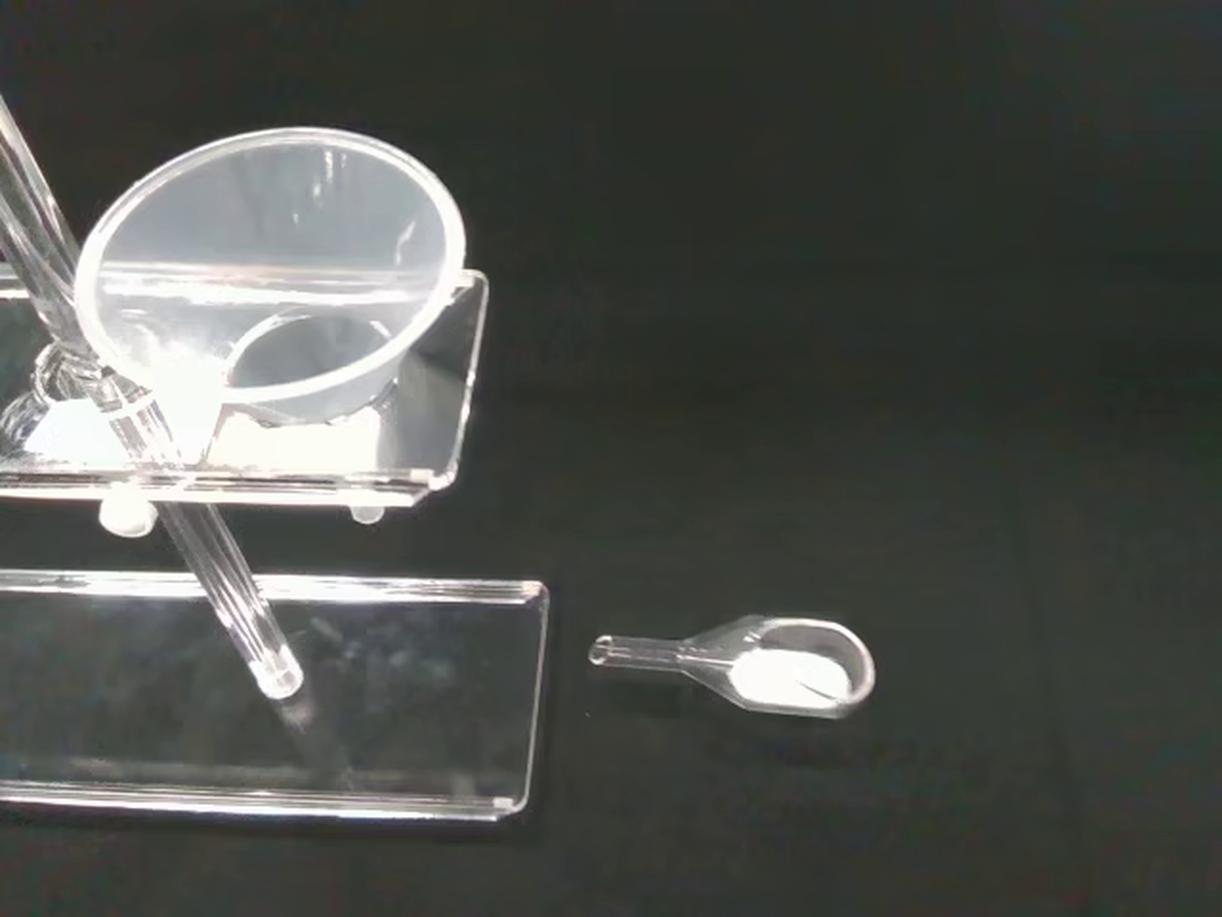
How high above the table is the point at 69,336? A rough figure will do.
20 cm

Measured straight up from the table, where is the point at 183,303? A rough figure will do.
20 cm

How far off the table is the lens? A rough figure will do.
41 cm

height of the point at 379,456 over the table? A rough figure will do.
18 cm

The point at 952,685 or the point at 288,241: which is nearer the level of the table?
the point at 952,685

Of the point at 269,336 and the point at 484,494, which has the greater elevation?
the point at 269,336

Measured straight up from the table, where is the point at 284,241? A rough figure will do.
20 cm

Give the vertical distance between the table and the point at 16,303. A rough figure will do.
19 cm

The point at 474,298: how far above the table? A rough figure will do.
18 cm

